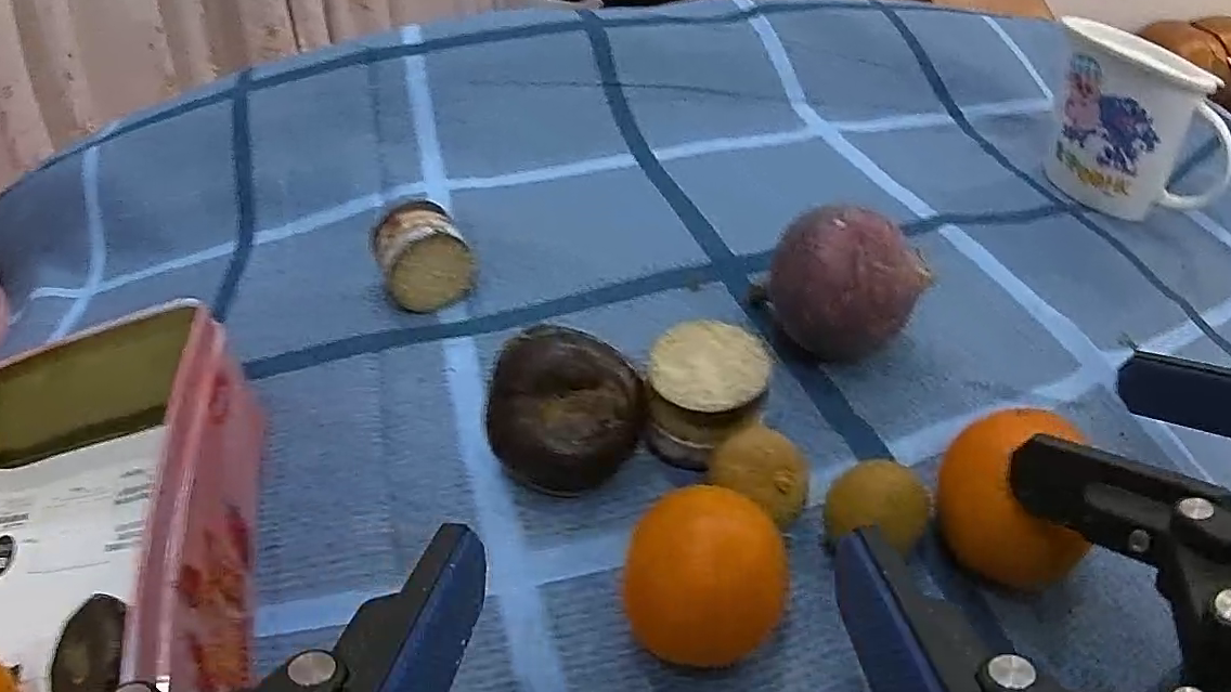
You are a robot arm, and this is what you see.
> If y counts upward from the bottom of the image, does max(y of the purple fruit seen at (844, 275), y of the dark fruit seen at (568, 406)) equal the y of the purple fruit seen at (844, 275)? Answer in JSON.
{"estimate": "yes"}
> A crop window starts centred on the image; to bring it closer to the purple fruit seen at (844, 275), should it slide right or left? Answer in JSON.
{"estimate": "right"}
> Viewed from the camera, which direction does the dark fruit seen at (568, 406) move if it trades places with the purple fruit seen at (844, 275): left or right? Answer in JSON.
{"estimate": "right"}
